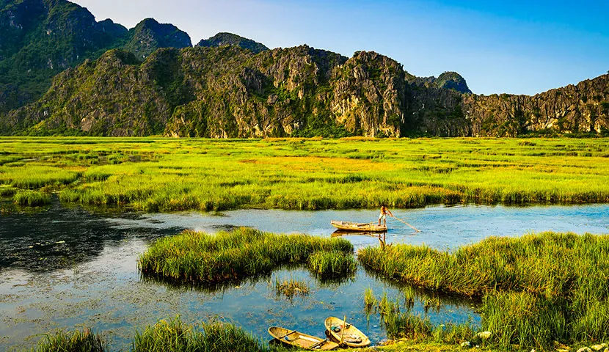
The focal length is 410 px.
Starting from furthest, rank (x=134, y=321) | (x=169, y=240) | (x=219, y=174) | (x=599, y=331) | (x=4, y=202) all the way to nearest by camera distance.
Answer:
(x=219, y=174) → (x=4, y=202) → (x=169, y=240) → (x=134, y=321) → (x=599, y=331)

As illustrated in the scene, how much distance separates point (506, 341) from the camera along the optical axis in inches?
365

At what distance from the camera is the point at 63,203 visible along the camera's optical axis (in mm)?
29938

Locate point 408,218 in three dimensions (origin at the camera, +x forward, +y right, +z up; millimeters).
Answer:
(26266, 6689, -2718)

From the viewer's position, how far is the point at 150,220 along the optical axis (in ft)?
82.8

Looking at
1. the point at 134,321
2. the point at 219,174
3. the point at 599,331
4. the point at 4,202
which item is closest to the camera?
the point at 599,331

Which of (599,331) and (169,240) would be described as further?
(169,240)

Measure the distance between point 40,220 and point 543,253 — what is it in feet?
86.9

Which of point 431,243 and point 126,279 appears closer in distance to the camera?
point 126,279

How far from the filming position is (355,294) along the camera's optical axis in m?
13.7

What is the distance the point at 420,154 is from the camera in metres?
72.4

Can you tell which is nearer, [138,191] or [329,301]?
[329,301]

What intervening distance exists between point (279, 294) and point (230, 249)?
3780mm

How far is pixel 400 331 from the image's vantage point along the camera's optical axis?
10.6 m

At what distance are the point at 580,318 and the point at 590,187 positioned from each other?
29577 mm

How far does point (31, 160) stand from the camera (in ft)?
197

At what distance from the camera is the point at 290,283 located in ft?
47.4

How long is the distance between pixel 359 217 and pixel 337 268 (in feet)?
36.9

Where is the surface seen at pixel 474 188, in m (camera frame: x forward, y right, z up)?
(34.44, 14.35, -1.02)

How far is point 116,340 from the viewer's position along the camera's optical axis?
10.4 meters

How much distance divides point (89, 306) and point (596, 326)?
547 inches

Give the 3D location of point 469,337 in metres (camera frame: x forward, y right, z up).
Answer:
(9.77, 3.95, -3.88)

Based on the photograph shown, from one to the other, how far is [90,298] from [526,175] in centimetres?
4136
